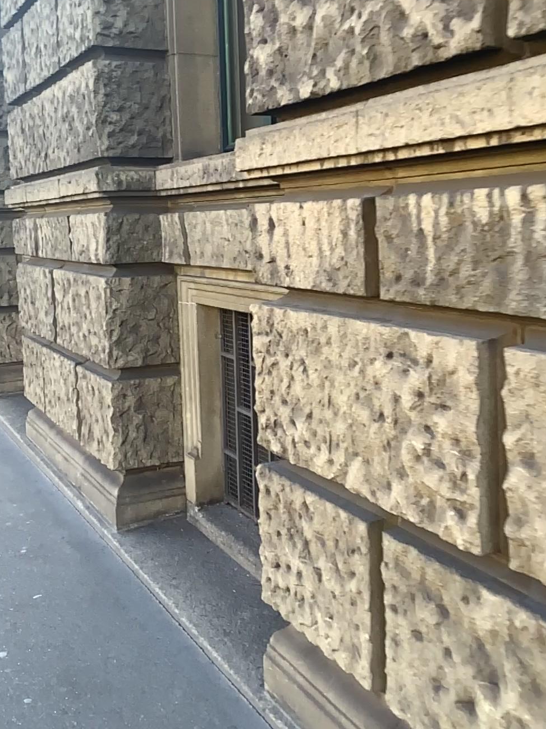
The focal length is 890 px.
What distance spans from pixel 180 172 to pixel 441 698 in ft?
8.65

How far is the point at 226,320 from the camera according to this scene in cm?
422

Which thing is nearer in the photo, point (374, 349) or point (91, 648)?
point (374, 349)

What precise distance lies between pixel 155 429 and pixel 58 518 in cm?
73

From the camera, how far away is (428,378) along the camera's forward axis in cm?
195

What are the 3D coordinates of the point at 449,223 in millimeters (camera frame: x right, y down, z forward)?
(370, -295, 1857)

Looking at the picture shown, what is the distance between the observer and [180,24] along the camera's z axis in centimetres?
422

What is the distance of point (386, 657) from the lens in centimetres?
226

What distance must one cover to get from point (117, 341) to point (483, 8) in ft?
9.96

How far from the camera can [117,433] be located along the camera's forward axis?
451 cm

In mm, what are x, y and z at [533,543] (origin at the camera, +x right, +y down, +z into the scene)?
(493, 337, 1723)

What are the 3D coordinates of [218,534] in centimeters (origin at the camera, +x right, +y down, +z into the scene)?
(-25, 77, 413)

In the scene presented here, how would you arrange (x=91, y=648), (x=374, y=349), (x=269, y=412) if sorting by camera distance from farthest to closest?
1. (x=91, y=648)
2. (x=269, y=412)
3. (x=374, y=349)

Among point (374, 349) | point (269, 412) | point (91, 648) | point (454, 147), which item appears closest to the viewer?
point (454, 147)

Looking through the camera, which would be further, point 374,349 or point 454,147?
point 374,349

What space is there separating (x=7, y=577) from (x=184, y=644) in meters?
1.10

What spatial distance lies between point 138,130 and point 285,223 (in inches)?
77.0

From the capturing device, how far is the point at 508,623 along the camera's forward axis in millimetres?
1808

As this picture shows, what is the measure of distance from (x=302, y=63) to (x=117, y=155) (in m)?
2.03

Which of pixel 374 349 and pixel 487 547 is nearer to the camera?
pixel 487 547

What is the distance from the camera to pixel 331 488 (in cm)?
242

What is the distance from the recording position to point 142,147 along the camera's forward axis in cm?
423

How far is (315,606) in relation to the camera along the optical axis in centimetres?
258
